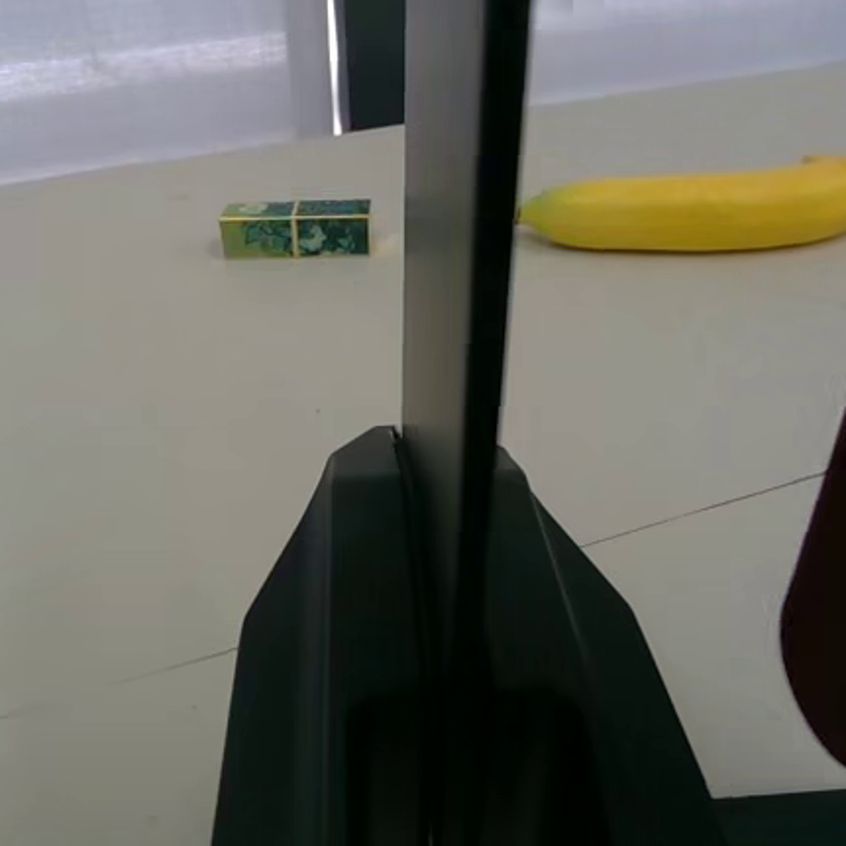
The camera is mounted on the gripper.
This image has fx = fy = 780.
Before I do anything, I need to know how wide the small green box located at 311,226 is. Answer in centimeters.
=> 2.7
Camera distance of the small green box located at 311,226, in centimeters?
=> 36.9
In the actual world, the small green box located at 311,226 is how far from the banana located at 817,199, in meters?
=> 0.227
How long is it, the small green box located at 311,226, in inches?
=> 2.8
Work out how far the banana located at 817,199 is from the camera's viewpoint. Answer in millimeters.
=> 339
